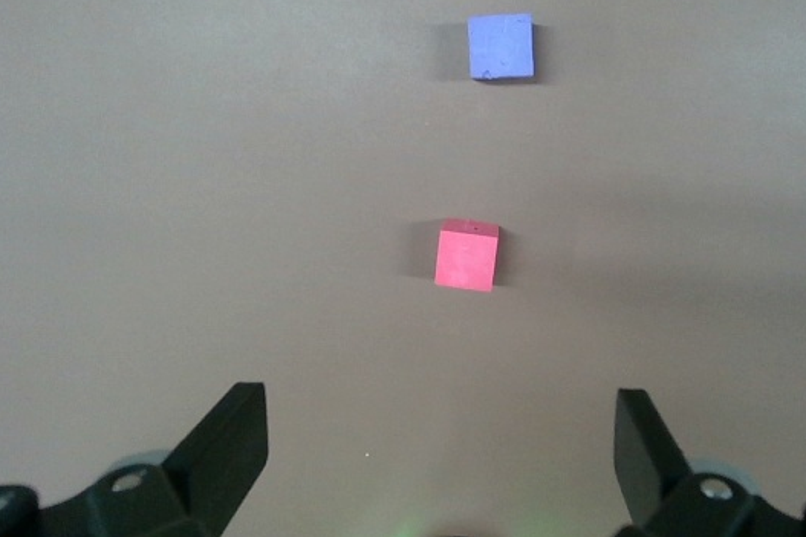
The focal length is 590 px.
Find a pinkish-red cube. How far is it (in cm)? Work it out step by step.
Position in the image: (467, 254)
Edges: (436, 251), (497, 258)
Size in the image = √((497 - 436)² + (258 - 251)²) = 61 px
True size ≈ 6.3 cm
Distance = focal length × true size / size in the image = 590 × 6.3 / 61 = 60.9 cm
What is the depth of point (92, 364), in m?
0.709
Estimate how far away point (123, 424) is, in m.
0.721
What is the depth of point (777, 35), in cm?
62.1
